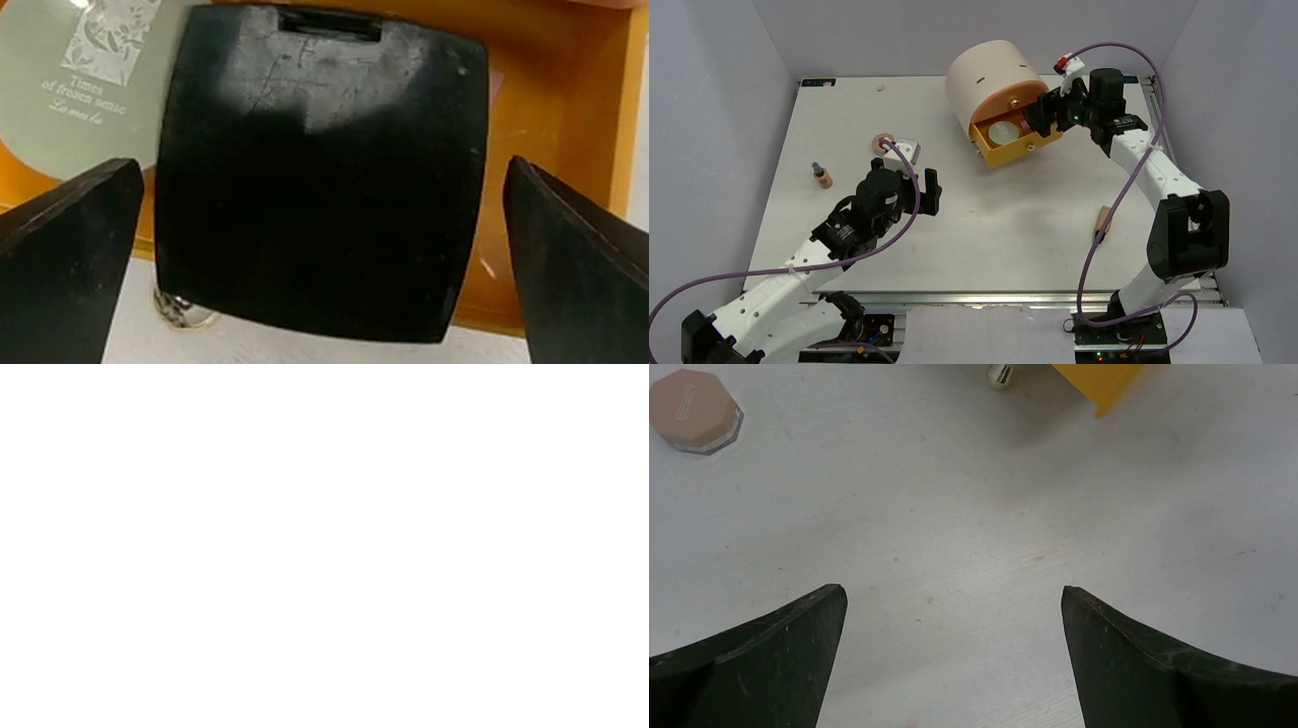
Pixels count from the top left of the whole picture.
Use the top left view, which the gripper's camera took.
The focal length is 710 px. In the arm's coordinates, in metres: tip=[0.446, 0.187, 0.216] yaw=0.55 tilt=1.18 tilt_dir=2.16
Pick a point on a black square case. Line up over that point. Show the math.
Black square case: at (319, 171)
Going straight down, the gripper lands at: (320, 179)
Error right in the image ≈ 0.001 m
Error up in the image ≈ -0.001 m
Image right, in the arm's axes = (cos(yaw), sin(yaw)) = (cos(0.55), sin(0.55)) = (0.853, 0.523)
Image up, in the arm's axes = (-sin(yaw), cos(yaw)) = (-0.523, 0.853)
Move = error right * image right + error up * image up = 0.001 * (0.853, 0.523) + (-0.001) * (-0.523, 0.853) = (0.001, 0.000) m
New position = tip + move = (0.446, 0.187) + (0.001, 0.000) = (0.447, 0.187) m
Length of the move = sqrt(0.001^2 + 0.000^2) = 0.001 m
Already lined up (within 0.02 m)? 0.001 < 0.02, so yes
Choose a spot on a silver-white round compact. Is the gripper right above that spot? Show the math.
Silver-white round compact: at (94, 64)
Going straight down, the gripper lands at: (320, 179)
Error right in the image ≈ -0.075 m
Error up in the image ≈ 0.044 m
Image right, in the arm's axes = (cos(yaw), sin(yaw)) = (cos(0.55), sin(0.55)) = (0.853, 0.523)
Image up, in the arm's axes = (-sin(yaw), cos(yaw)) = (-0.523, 0.853)
Move = error right * image right + error up * image up = -0.075 * (0.853, 0.523) + 0.044 * (-0.523, 0.853) = (-0.087, -0.002) m
New position = tip + move = (0.446, 0.187) + (-0.087, -0.002) = (0.359, 0.185) m
Length of the move = sqrt((-0.087)^2 + (-0.002)^2) = 0.087 m
Lined up (within 0.02 m)? 0.087 >= 0.02, so no
